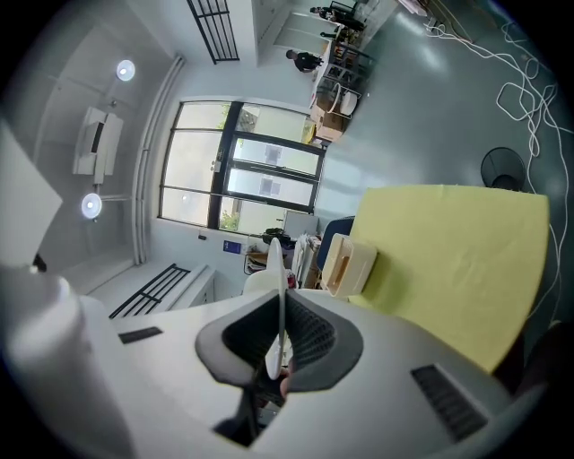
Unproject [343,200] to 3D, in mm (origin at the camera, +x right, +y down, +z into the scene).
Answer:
(963, -446, 2119)

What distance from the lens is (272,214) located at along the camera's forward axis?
11.608 ft

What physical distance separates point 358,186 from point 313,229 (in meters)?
1.541

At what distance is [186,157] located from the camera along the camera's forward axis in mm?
3048

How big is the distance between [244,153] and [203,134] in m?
1.401

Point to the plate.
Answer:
(277, 255)

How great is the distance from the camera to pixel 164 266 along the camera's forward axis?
10.125ft

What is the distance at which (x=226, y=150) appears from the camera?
120.35 inches

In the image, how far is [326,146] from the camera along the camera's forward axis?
3.158 m

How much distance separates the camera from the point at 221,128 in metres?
2.959

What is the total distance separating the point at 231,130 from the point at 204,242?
3.033 meters

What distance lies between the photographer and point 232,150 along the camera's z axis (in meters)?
3.108

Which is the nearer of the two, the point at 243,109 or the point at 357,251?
the point at 357,251

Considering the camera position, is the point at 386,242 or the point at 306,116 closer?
the point at 386,242

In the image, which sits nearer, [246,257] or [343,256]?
[343,256]

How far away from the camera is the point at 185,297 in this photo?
2.178 metres

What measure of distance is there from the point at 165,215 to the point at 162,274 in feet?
5.805

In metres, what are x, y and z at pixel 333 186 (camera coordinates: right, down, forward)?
(0.951, -0.810, 2.576)
